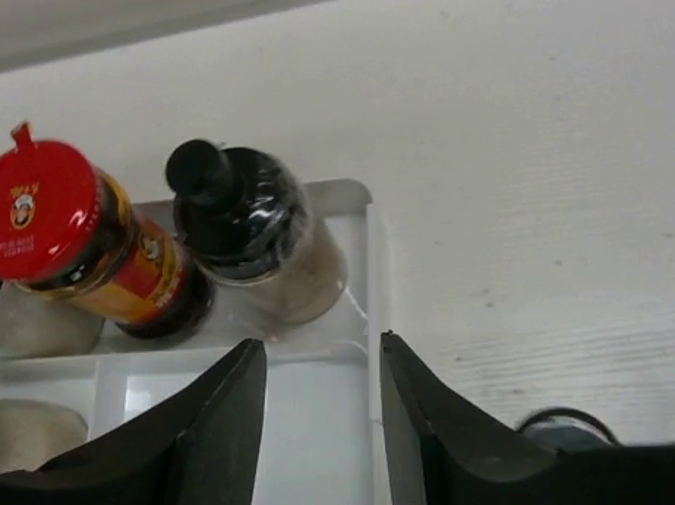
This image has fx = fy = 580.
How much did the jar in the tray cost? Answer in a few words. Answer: Can't tell from the photo.
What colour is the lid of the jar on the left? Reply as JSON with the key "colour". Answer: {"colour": "red"}
How far into the scene is pixel 153,416, counting from the camera? Round it. Use a full sentence. Answer: The estimated depth of pixel 153,416 from the camera is 9 centimetres.
Can you measure the spot located at 258,230 to pixel 587,90? Round it. Use a full sentence. Answer: The real-world distance between the spot located at 258,230 and pixel 587,90 is approximately 24 centimetres.
How far does the spot located at 258,230 lie from the point of view of this shot? Round it. Use a full sentence. Answer: Along the camera's viewing axis, the spot located at 258,230 is 25 centimetres out.
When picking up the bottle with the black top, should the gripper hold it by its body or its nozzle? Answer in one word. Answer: Body
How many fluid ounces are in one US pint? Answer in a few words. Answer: 16 US fluid ounces
What is the depth value of pixel 448,103? Round it. Use a full sentence. Answer: The image puts pixel 448,103 at a depth of 38 centimetres.
